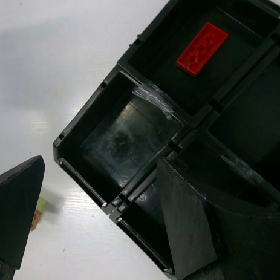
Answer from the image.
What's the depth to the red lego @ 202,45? 30.9 centimeters
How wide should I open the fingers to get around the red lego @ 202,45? 3.3 centimeters
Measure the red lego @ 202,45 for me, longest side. 6.7 centimeters
